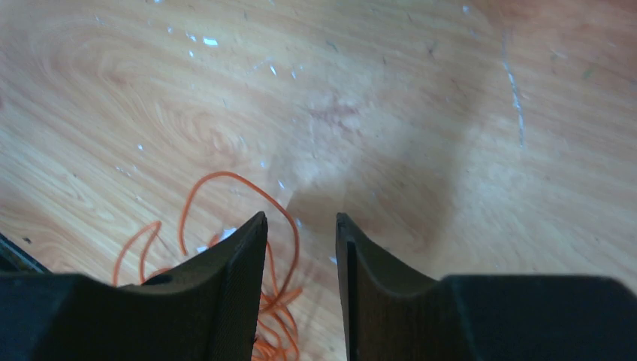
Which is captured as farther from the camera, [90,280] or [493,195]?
[493,195]

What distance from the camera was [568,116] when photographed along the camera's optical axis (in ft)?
0.371

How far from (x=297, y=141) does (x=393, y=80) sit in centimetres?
5.1

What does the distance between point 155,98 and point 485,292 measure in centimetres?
19.1

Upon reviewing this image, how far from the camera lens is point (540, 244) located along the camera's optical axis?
0.124 metres

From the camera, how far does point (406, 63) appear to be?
129mm

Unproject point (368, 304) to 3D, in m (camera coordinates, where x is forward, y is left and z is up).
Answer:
(0.063, -0.010, -0.025)

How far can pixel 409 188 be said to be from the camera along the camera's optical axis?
0.455ft

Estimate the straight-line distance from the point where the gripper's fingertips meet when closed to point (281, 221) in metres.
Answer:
0.020

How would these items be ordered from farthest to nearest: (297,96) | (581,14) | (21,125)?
(21,125) > (297,96) > (581,14)

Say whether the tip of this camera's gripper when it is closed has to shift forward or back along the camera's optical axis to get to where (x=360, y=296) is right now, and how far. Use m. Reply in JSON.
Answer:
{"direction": "back", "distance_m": 0.076}

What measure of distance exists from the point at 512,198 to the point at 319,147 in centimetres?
8.2

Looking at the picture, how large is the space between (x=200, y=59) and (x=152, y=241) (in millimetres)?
117

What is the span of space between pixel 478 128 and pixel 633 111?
0.151 ft

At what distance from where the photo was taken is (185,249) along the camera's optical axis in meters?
0.195

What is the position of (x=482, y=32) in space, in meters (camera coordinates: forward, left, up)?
(0.118, -0.061, 0.054)

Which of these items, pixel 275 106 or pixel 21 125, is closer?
pixel 275 106

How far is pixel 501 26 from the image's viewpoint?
0.115 metres

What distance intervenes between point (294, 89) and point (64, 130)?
173 mm

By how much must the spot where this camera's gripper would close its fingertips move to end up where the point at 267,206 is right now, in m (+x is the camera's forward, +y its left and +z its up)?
(0.018, 0.019, 0.005)

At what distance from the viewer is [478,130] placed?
0.124 meters

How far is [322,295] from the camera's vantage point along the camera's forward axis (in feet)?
0.543

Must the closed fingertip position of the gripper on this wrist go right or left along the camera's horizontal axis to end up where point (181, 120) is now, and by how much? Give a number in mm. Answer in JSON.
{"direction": "left", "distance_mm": 68}

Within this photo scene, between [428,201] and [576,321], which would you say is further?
[428,201]

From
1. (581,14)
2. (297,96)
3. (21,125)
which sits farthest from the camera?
(21,125)

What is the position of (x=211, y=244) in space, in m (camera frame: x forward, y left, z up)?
(0.187, 0.060, -0.038)

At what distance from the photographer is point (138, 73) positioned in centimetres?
18.2
